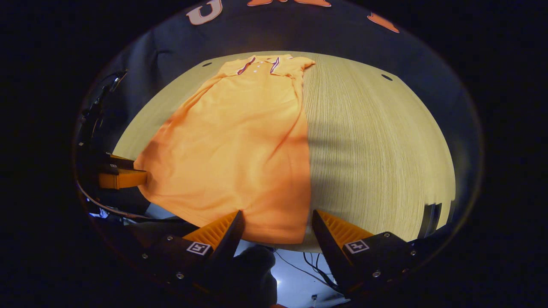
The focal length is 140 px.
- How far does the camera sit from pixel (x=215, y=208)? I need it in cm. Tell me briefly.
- The depth of pixel (x=215, y=208) is 13.5 cm.
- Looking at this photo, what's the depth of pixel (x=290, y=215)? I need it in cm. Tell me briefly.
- The distance between the lens and pixel (x=290, y=215) is 12.9 cm.
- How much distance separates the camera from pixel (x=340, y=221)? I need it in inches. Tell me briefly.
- From the viewpoint of this photo, pixel (x=340, y=221) is 4.1 in away.
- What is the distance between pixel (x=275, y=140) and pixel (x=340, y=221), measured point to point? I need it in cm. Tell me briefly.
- distance from pixel (x=275, y=140) to pixel (x=340, y=221) is roughly 12.9 cm
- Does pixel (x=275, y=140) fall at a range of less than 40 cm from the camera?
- yes
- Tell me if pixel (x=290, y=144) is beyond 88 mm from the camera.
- yes
